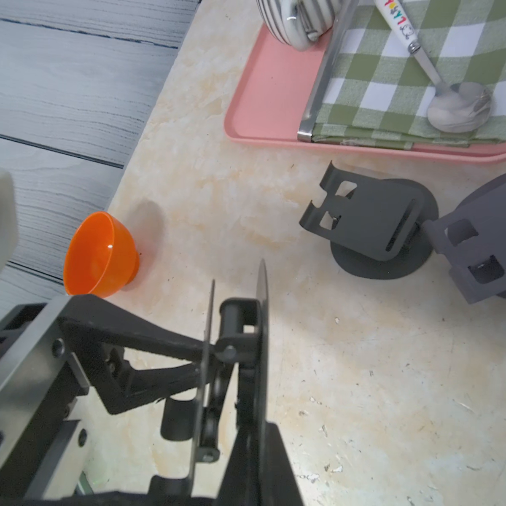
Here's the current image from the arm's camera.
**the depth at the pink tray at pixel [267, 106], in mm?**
It's 337 millimeters away.

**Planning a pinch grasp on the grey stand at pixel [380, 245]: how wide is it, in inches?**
Something like 3.8 inches.

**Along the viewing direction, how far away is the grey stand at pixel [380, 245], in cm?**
About 21.7 centimeters.

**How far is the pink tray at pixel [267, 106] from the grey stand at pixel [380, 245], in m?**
It comes to 0.219 meters.

